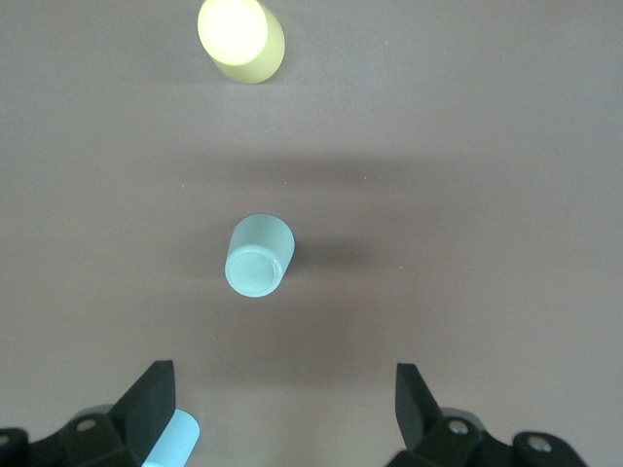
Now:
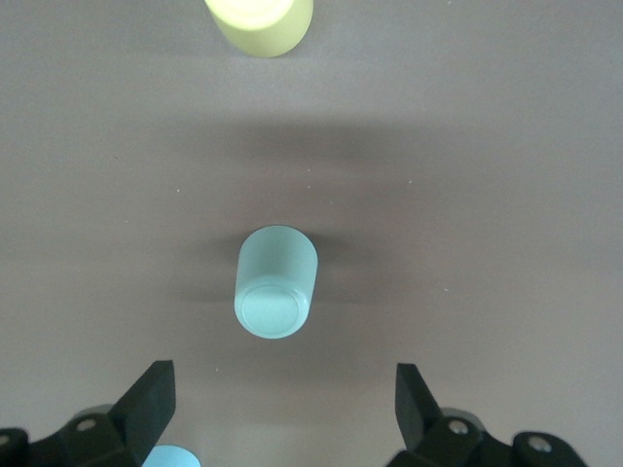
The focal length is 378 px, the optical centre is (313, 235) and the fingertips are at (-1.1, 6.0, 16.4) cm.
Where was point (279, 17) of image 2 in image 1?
[257, 54]
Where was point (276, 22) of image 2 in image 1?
[255, 58]
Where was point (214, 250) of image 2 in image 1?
[211, 234]
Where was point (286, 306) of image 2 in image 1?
[265, 269]
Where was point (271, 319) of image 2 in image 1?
[252, 278]
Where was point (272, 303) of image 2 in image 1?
[254, 266]
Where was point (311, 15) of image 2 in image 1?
[283, 51]
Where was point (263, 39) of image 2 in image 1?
[247, 70]
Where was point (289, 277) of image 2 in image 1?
[268, 248]
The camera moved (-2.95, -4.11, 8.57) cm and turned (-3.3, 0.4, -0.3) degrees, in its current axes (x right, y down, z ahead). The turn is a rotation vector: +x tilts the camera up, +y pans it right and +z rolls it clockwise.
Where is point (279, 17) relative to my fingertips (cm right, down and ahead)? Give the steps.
Match in image 1: (257, 54)
Lens distortion: small, but the parallax is too slight for a reliable depth
Depth by eye ~ 21.5 cm
Right of the camera = (x - centre x) * depth / focal length = (279 - 313) * 21.5 / 378 = -1.9 cm
Down from the camera = (y - centre y) * depth / focal length = (17 - 235) * 21.5 / 378 = -12.4 cm
Offset = (right, down, depth) - fingertips = (-1.9, -12.4, 21.5) - (-1.1, 6.0, 16.4) = (-0.8, -18.4, 5.1) cm
Between the fingers? no
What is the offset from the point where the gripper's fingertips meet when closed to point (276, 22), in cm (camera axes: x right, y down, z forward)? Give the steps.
Match in image 1: (255, 58)
Lens distortion: small, but the parallax is too slight for a reliable depth
Depth by eye ~ 21.8 cm
Right of the camera = (x - centre x) * depth / focal length = (276 - 313) * 21.8 / 378 = -2.1 cm
Down from the camera = (y - centre y) * depth / focal length = (22 - 235) * 21.8 / 378 = -12.3 cm
Offset = (right, down, depth) - fingertips = (-2.1, -12.3, 21.8) - (-1.1, 6.0, 16.4) = (-1.0, -18.3, 5.4) cm
Between the fingers? no
